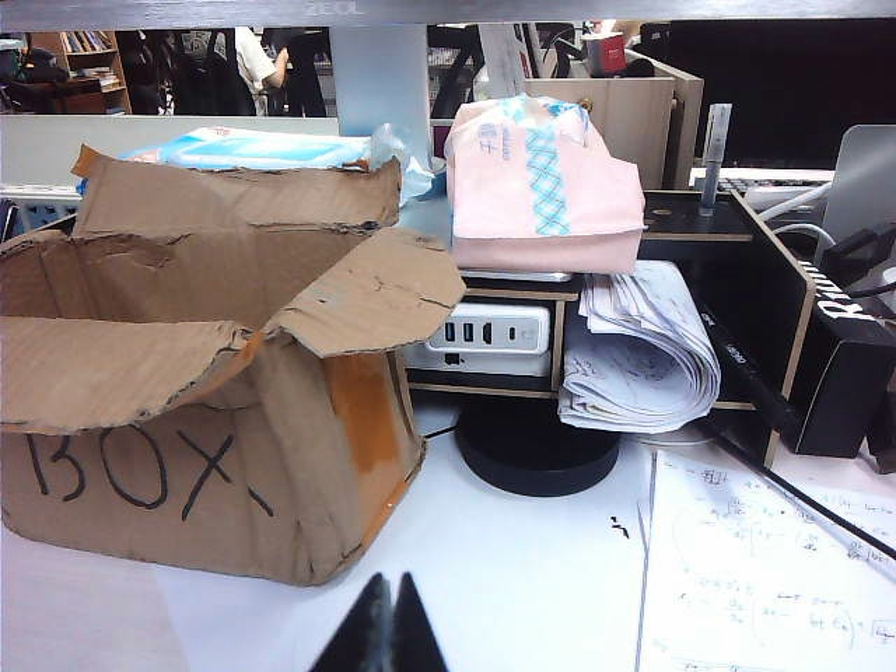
The distance separating the paper box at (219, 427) from the fingertips is 20.2 cm.
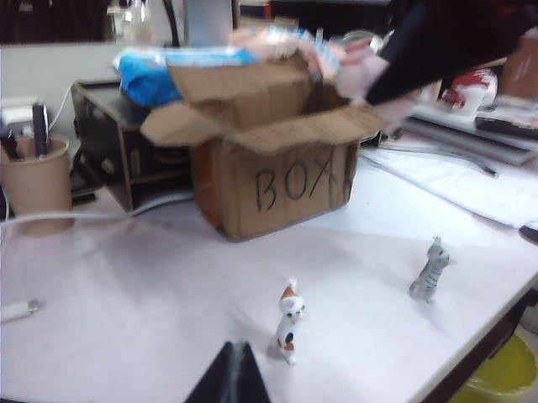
The distance separating the paper box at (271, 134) from the fingertips is 27.2 cm.
